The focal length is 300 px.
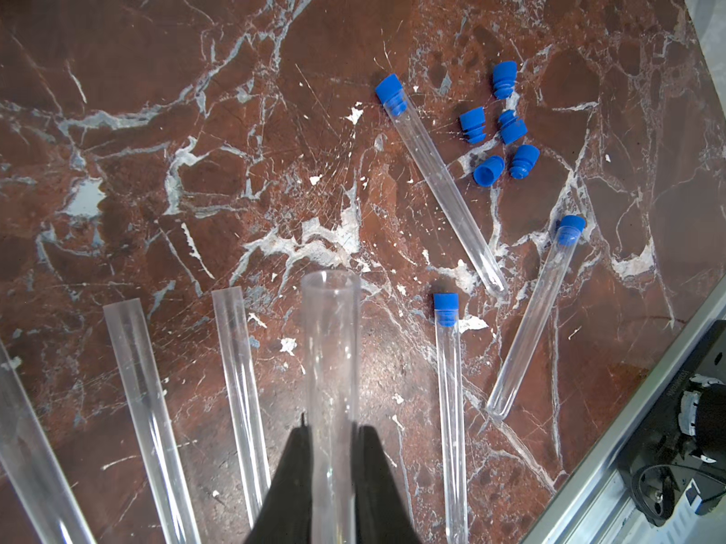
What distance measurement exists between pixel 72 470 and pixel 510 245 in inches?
11.67

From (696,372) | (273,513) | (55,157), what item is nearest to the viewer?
(273,513)

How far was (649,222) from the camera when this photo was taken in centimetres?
31.6

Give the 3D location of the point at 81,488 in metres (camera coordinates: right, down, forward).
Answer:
(-0.135, 0.097, 0.135)

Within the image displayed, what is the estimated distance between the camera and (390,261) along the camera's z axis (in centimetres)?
20.6

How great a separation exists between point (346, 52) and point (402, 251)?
12.7cm

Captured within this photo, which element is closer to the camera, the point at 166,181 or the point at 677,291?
the point at 166,181

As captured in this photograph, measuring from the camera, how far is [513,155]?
0.25m

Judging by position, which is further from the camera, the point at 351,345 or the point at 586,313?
the point at 586,313

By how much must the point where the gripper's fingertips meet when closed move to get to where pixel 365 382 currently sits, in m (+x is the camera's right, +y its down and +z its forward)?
(0.009, 0.015, 0.100)

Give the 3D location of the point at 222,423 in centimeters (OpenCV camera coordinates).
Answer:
(-7.7, 7.7, 16.1)

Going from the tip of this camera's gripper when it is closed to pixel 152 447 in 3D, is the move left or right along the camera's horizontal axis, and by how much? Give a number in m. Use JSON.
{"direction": "left", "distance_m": 0.099}

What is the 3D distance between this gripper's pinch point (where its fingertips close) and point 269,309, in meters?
0.10

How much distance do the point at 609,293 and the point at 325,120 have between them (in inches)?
11.05

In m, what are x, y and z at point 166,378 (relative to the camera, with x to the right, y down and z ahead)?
(-0.103, 0.052, 0.151)

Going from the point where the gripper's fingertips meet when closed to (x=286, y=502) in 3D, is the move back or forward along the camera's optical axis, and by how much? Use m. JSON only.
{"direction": "back", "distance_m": 0.030}

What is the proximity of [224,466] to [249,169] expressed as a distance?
155 millimetres

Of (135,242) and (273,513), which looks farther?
(135,242)

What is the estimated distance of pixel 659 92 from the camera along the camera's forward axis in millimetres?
329

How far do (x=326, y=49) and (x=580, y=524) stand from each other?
388 millimetres

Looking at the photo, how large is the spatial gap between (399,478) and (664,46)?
17.93 inches

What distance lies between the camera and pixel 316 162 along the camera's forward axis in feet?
0.61

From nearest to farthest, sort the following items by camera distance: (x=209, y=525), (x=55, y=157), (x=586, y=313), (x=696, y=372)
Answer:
(x=55, y=157) → (x=209, y=525) → (x=586, y=313) → (x=696, y=372)

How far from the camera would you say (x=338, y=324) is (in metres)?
0.19

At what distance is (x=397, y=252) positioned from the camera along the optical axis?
0.21 metres

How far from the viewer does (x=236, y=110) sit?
169 mm

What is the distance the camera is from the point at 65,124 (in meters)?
0.14
